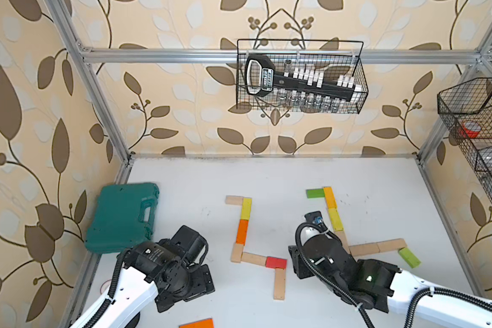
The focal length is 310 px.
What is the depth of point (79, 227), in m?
0.974
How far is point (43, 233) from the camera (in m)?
0.807
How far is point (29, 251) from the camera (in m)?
0.754
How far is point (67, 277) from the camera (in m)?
0.886
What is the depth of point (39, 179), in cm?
79.1
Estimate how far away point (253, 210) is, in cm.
106.7
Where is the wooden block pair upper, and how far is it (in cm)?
(250, 258), 94.5 cm
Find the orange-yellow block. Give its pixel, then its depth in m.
(329, 193), 1.101 m
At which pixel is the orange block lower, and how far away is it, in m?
(205, 326), 0.830 m
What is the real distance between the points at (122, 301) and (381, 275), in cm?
43.0
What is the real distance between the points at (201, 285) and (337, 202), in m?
0.585
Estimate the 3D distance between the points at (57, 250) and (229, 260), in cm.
47.6
